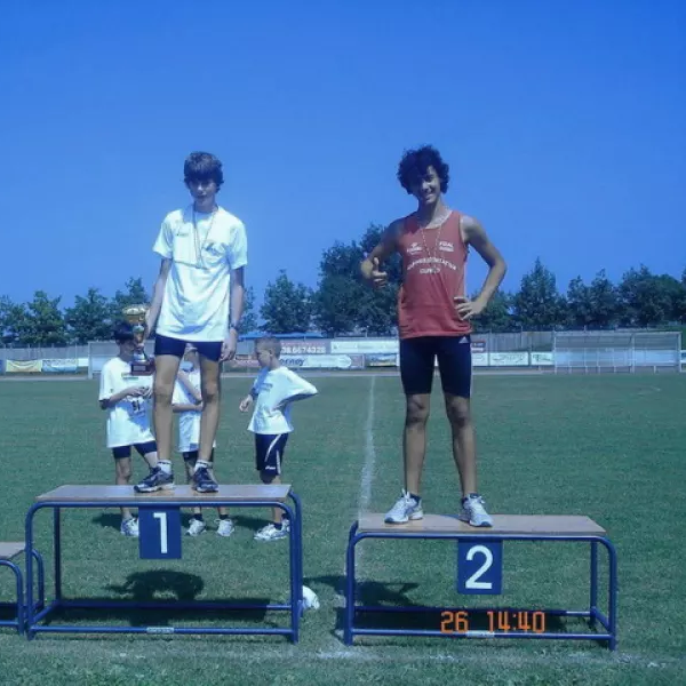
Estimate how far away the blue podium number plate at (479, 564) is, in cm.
586.7
